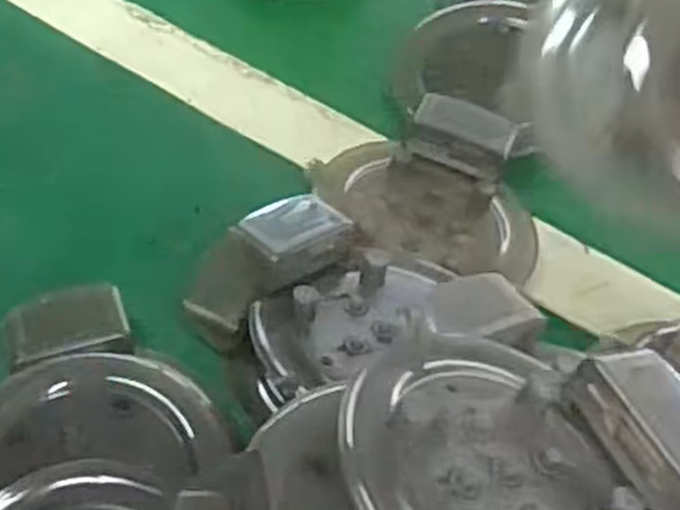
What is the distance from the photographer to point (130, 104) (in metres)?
0.39

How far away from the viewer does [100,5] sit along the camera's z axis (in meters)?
0.42

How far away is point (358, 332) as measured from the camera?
0.31 m

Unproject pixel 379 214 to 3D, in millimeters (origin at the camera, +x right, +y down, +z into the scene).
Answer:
(15, -17, 364)

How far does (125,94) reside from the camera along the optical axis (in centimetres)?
39.1

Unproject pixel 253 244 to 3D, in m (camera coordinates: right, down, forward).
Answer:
(-0.032, -0.004, 0.316)

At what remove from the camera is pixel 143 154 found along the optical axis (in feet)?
1.23

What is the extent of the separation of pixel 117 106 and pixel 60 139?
0.03 metres

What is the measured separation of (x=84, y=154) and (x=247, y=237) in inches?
3.95

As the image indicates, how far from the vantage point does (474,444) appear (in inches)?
9.99

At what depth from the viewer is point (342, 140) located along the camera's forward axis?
0.39 meters

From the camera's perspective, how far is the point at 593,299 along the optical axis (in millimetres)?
372

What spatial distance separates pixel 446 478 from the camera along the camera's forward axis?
0.789 ft

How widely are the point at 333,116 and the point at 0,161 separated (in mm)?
150

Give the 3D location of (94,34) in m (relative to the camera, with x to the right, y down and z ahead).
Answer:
(-0.120, -0.108, 0.411)

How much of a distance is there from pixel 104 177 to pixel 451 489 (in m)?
0.20
